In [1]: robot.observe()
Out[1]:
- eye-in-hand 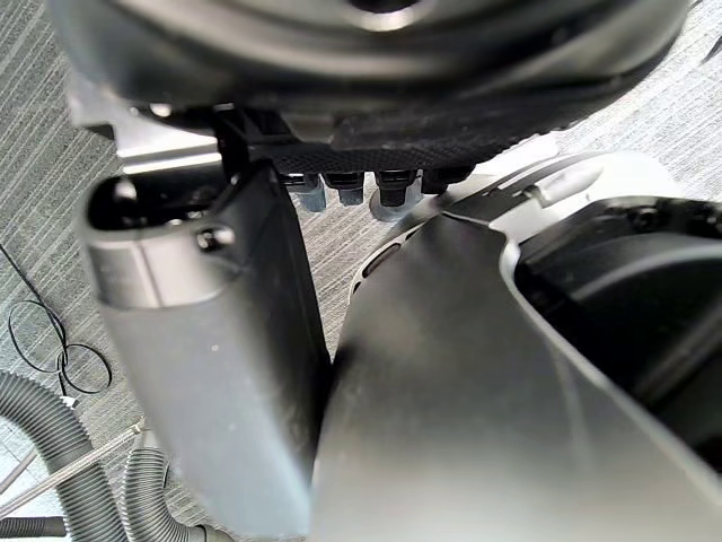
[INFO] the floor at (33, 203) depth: 77 cm
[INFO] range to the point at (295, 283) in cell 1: 6 cm
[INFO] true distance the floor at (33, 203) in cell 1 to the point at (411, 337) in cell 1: 106 cm
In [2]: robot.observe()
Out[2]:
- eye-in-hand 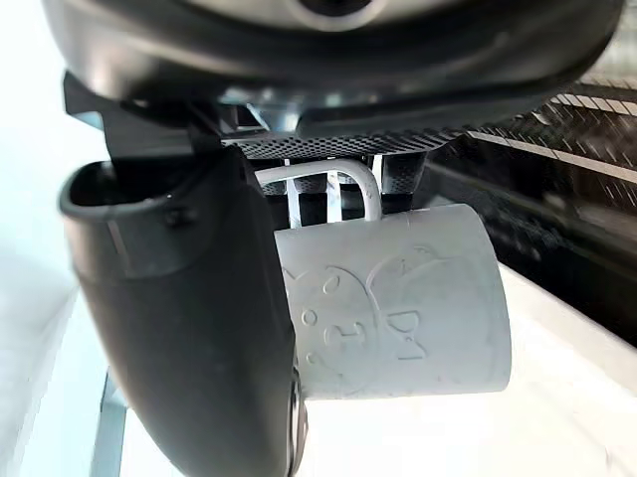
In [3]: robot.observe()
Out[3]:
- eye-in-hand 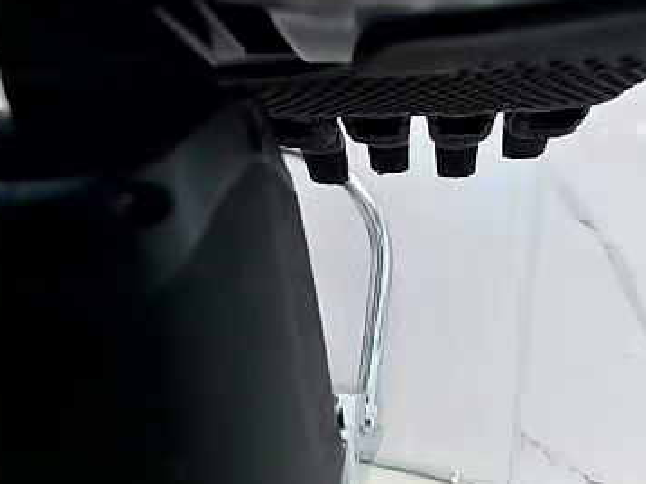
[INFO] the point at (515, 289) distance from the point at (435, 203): 12 cm
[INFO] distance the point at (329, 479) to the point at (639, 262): 49 cm
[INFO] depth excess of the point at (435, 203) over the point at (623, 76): 50 cm
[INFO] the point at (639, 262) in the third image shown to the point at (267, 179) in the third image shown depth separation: 40 cm
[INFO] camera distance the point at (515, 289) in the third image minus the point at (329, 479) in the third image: 44 cm
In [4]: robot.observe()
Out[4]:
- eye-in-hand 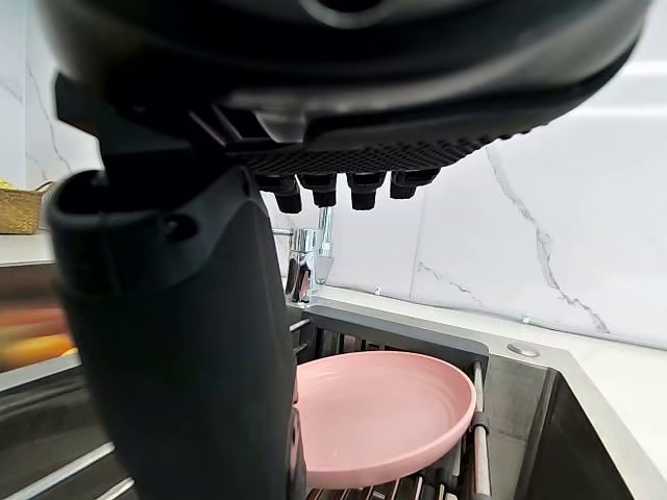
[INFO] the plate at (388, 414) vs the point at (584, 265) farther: the point at (584, 265)
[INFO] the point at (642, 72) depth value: 38 cm
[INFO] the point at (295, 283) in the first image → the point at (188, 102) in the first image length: 3 cm
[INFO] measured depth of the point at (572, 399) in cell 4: 26 cm
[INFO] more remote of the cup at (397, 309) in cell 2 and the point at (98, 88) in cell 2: the cup at (397, 309) in cell 2
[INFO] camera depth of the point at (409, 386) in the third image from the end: 9 cm
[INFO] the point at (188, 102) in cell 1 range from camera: 5 cm
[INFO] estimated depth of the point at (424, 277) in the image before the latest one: 56 cm
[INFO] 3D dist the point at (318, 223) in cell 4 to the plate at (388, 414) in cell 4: 36 cm
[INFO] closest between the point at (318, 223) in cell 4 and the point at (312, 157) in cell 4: the point at (312, 157) in cell 4
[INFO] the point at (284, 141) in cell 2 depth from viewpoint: 8 cm
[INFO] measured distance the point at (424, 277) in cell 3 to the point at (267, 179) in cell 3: 51 cm
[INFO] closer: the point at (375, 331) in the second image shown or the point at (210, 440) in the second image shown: the point at (210, 440) in the second image shown
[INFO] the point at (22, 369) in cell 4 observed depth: 22 cm
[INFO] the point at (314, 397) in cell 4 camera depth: 30 cm
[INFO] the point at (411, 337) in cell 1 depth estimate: 7 cm
